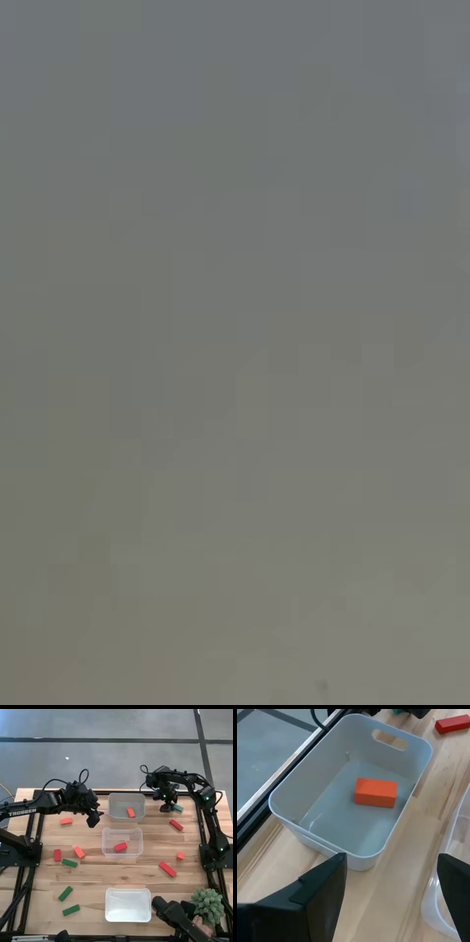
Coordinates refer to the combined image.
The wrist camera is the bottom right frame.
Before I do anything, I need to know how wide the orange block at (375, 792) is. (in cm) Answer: 4.0 centimeters.
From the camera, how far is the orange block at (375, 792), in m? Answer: 0.304 meters.
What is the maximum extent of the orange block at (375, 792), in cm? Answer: 6.1 centimeters.
